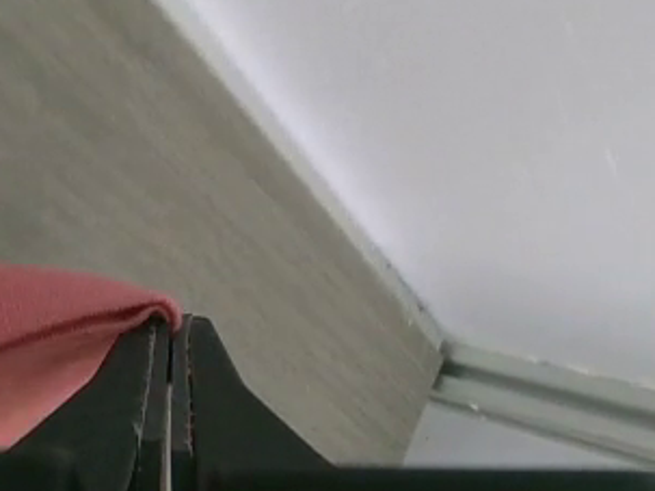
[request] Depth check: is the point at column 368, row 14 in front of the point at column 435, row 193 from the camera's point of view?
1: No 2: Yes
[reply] 2
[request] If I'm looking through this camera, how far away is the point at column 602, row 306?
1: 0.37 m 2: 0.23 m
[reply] 1
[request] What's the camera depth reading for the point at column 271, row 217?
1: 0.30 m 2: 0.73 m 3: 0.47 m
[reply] 1
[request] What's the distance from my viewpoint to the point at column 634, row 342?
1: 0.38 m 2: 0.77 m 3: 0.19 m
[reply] 1
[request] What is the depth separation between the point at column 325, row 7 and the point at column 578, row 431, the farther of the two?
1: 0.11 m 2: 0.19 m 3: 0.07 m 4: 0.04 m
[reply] 2
